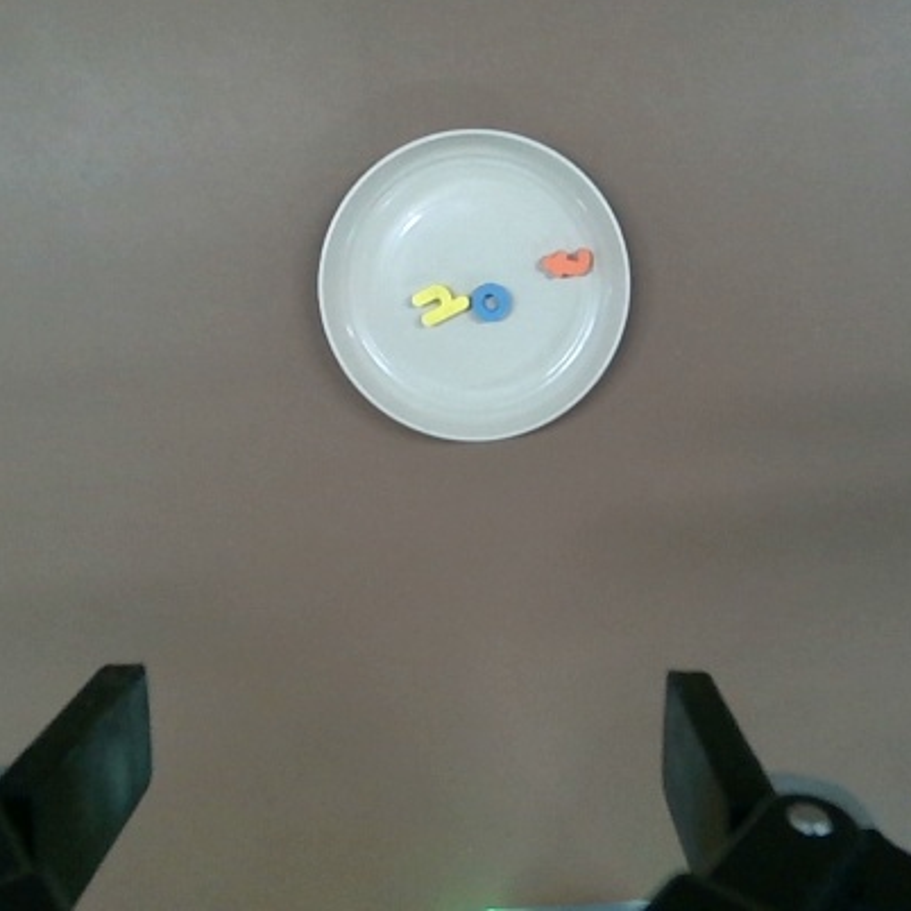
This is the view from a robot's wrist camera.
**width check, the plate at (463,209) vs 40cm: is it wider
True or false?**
false

